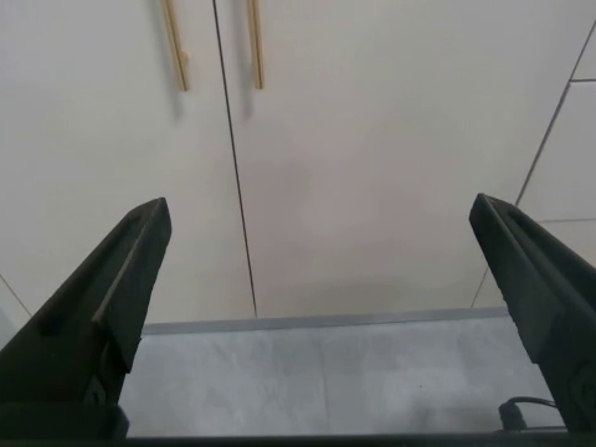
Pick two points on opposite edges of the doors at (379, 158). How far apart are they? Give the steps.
Real size: about 38.0 cm
Endpoints: (243, 158), (530, 158)
Size in the image = 530 - 243 = 287 px
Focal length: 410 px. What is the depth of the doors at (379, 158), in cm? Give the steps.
Depth = focal length * real size / size in the image = 410 * 38.0 / 287 = 54.3 cm
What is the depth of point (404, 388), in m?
0.738
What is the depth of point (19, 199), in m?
0.535
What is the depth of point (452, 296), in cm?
73.0
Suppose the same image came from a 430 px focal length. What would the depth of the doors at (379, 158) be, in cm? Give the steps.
Depth = focal length * real size / size in the image = 430 * 38.0 / 287 = 56.9 cm
